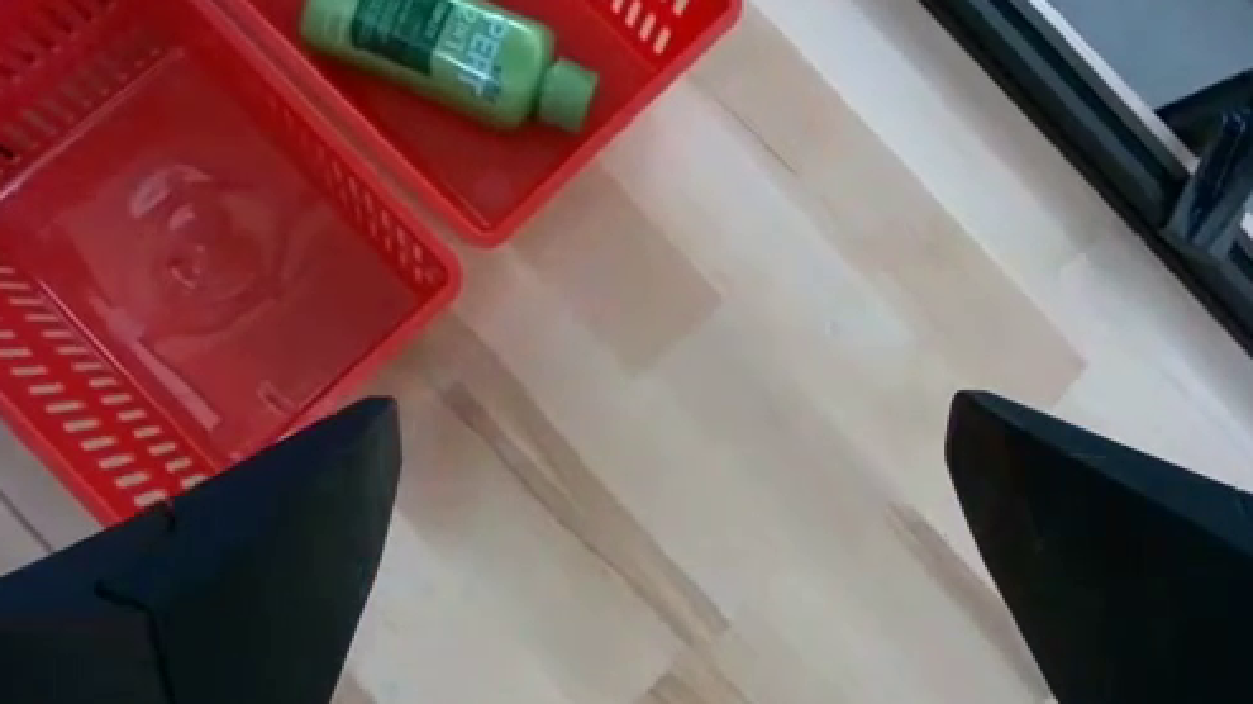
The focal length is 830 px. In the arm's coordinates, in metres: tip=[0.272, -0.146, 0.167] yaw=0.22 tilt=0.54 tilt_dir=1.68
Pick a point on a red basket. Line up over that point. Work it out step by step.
Red basket: at (110, 213)
Where the gripper would land: (612, 448)
Offset right in the image ≈ -0.168 m
Offset up in the image ≈ 0.077 m
Image right, in the arm's axes = (cos(yaw), sin(yaw)) = (cos(0.22), sin(0.22)) = (0.976, 0.218)
Image up, in the arm's axes = (-sin(yaw), cos(yaw)) = (-0.218, 0.976)
Move = offset right × image right + offset up × image up = -0.168 × (0.976, 0.218) + 0.077 × (-0.218, 0.976) = (-0.181, 0.039) m
New position = tip + move = (0.272, -0.146) + (-0.181, 0.039) = (0.091, -0.107) m
Distance to move = √((-0.181)² + 0.039²) = 0.185 m
Lined up already (within 0.02 m)? 0.185 ≥ 0.02, so no
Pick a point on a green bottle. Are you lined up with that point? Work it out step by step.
Green bottle: at (398, 24)
Where the gripper would land: (612, 448)
Offset right in the image ≈ -0.072 m
Offset up in the image ≈ 0.134 m
Image right, in the arm's axes = (cos(yaw), sin(yaw)) = (cos(0.22), sin(0.22)) = (0.976, 0.218)
Image up, in the arm's axes = (-sin(yaw), cos(yaw)) = (-0.218, 0.976)
Move = offset right × image right + offset up × image up = -0.072 × (0.976, 0.218) + 0.134 × (-0.218, 0.976) = (-0.099, 0.115) m
New position = tip + move = (0.272, -0.146) + (-0.099, 0.115) = (0.173, -0.031) m
Distance to move = √((-0.099)² + 0.115²) = 0.152 m
Lined up (within 0.02 m)? 0.152 ≥ 0.02, so no
